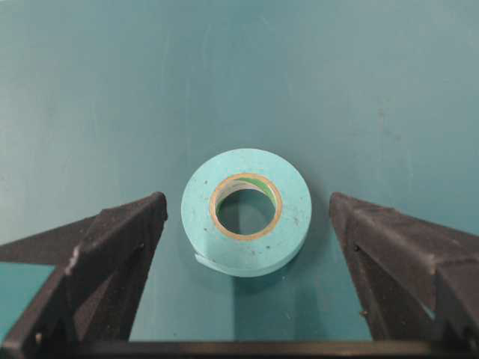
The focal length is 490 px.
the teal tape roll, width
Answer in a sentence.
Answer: The breadth of the teal tape roll is about 5.2 cm.
